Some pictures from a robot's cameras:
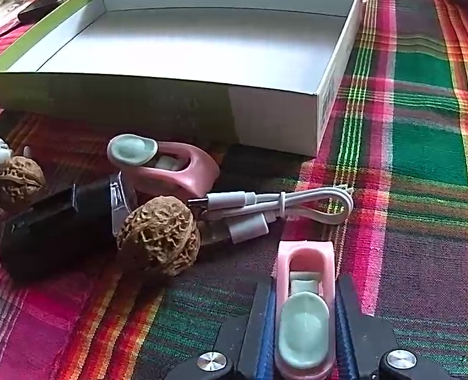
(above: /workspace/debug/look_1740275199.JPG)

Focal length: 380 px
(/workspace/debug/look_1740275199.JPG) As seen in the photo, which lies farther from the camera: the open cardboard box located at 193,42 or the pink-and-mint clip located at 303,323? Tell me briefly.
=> The open cardboard box lies farther out.
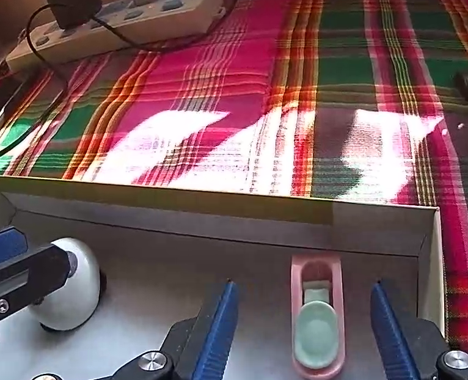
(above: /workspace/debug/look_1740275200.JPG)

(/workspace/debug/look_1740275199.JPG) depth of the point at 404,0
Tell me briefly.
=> Maybe 266 millimeters.
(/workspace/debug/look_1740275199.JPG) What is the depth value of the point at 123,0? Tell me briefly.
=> 303 millimeters.
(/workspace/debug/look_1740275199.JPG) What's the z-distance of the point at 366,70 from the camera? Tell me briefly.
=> Roughly 205 millimeters.
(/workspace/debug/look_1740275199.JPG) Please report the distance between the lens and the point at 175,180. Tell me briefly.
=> It's about 144 millimeters away.
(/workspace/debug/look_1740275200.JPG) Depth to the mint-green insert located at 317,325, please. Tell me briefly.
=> 113 millimeters or so.
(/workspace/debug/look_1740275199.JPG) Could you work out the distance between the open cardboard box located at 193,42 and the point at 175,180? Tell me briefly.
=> Best guess: 144 millimeters.
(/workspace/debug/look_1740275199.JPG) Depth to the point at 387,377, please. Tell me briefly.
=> 69 millimeters from the camera.
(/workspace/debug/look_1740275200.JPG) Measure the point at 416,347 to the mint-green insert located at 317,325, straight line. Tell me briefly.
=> Somewhere around 42 millimeters.
